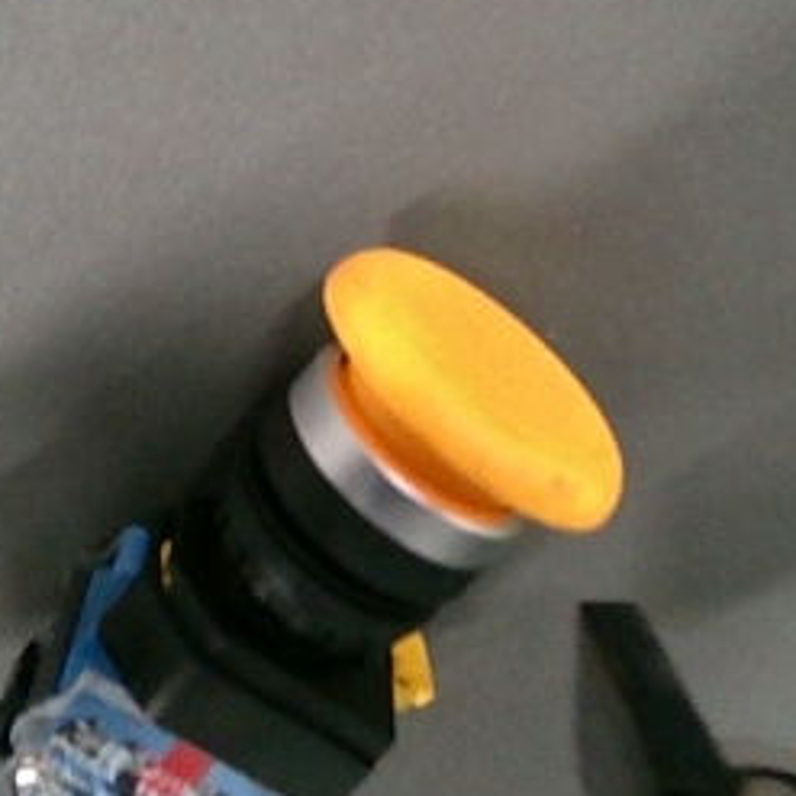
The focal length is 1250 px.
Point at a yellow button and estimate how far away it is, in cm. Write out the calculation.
Location: (462, 401)
Edge pixels: (329, 277), (601, 525)
Span in the image = √((601 − 329)² + (525 − 277)²) = 368 px
True span ≈ 3.7 cm
Depth = focal length × true span / span in the image = 1250 × 3.7 / 368 = 12.6 cm
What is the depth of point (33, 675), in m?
0.149
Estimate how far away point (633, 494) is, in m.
0.159
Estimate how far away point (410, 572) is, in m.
0.127
